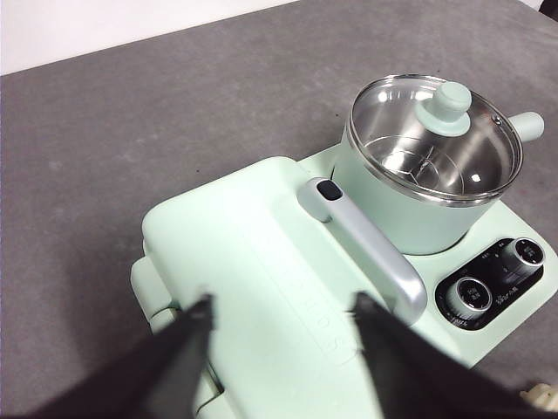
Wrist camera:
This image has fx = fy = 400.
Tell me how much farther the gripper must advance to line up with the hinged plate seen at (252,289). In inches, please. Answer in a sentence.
Depth-wise, along the approach, the hinged plate seen at (252,289) lies in front of the fingers by 6.5 inches.
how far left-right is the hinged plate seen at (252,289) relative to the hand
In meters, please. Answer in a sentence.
The left-right offset of the hinged plate seen at (252,289) with respect to the end effector is 0.027 meters to the left.
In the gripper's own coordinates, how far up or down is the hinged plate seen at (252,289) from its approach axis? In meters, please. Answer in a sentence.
For the arm to point straight at the hinged plate seen at (252,289), its up/down shift in the gripper's own frame is 0.097 meters down.
